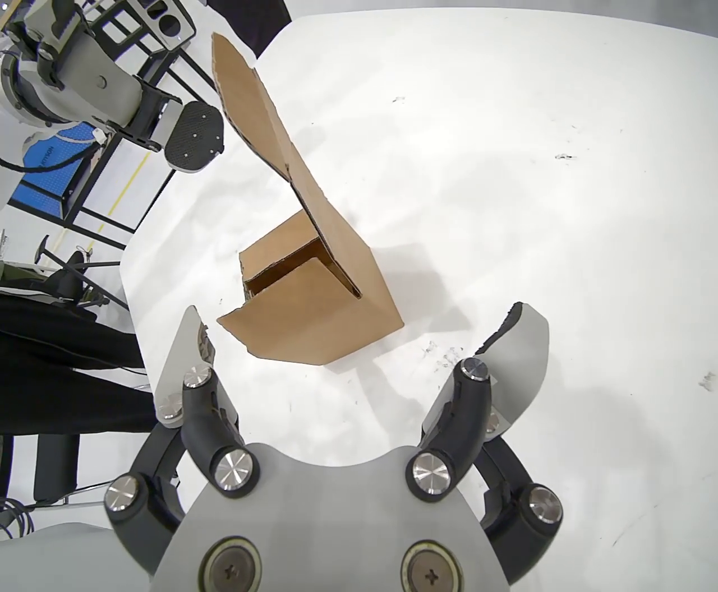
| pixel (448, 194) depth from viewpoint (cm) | 22.1 |
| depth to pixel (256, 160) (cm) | 38.4 |
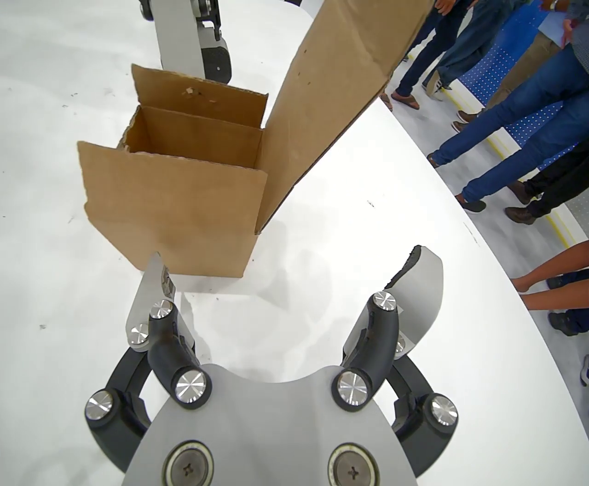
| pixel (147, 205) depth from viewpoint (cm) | 10.2 |
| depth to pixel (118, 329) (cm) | 14.7 |
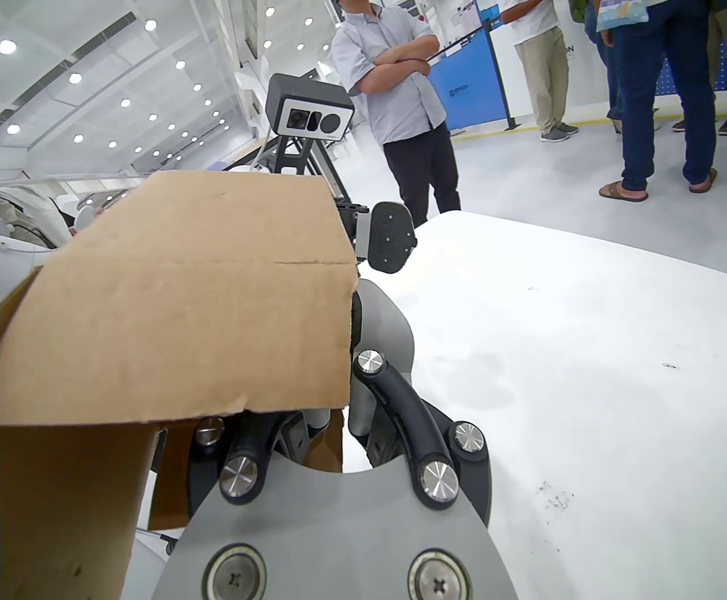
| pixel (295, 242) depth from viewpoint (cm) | 8.2 |
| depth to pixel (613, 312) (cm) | 30.0 |
